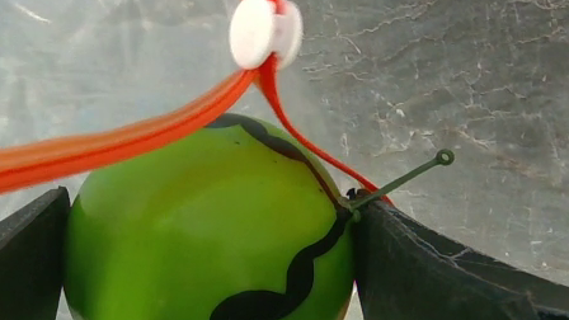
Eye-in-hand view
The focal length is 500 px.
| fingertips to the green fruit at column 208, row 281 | 43mm |
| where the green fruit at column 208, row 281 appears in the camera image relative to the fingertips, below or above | below |
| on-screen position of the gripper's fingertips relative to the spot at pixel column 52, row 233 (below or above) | above |
